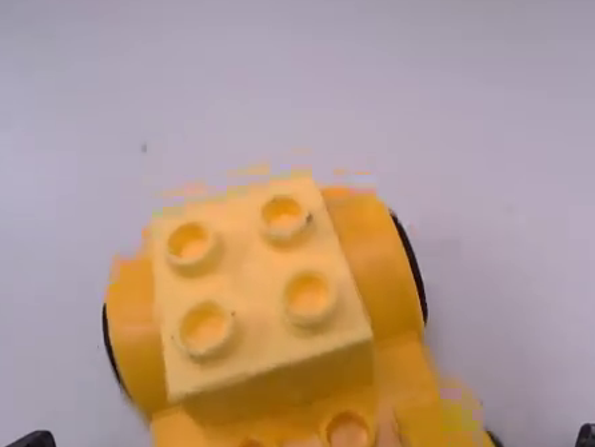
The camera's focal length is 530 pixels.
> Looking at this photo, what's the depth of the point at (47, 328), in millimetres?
Approximately 133 millimetres
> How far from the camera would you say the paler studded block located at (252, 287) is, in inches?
Approximately 3.3 inches
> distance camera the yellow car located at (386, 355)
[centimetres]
Approximately 9.1 centimetres
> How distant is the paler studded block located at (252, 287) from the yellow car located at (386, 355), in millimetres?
Approximately 27 millimetres
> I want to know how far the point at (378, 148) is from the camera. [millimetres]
Approximately 155 millimetres
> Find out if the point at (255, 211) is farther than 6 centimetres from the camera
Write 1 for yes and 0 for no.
1
